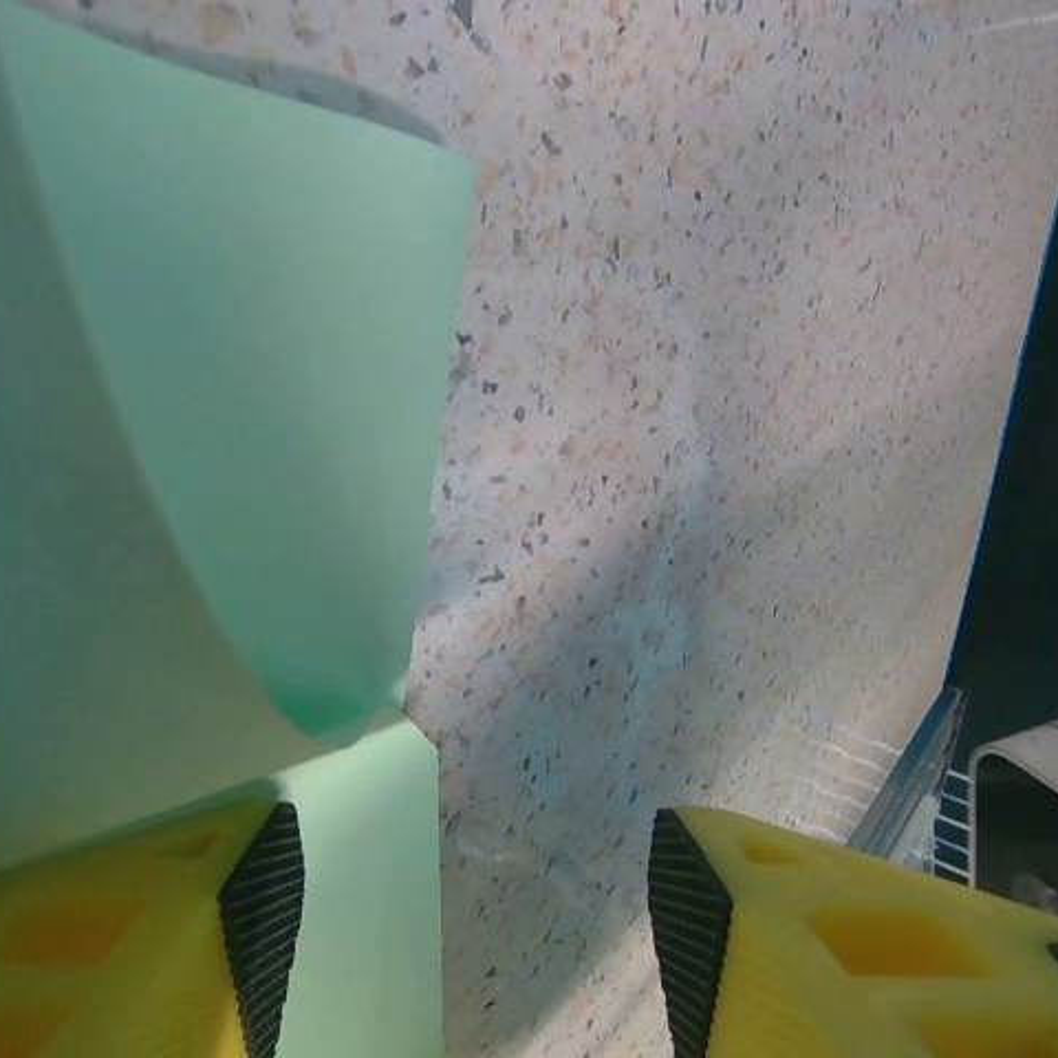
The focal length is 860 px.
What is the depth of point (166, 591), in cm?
7.8
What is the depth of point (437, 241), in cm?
9.4
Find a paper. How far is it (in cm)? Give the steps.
Pixel: (155, 441)
Opposite edges: (114, 45), (114, 825)
Apparent span = 825 − 45 = 780 px
Real span ≈ 6.6 cm
Distance from the camera = focal length × real span ÷ apparent span = 860 × 6.6 ÷ 780 = 7.3 cm
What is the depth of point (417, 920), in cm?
12.3
